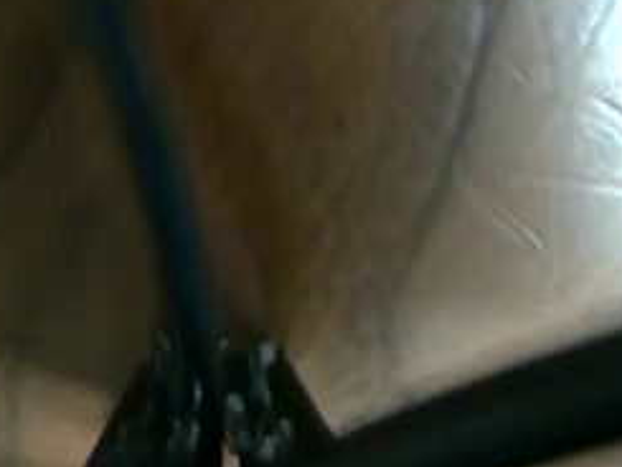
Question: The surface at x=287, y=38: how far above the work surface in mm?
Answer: 0

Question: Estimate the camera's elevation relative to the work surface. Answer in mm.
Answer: 71

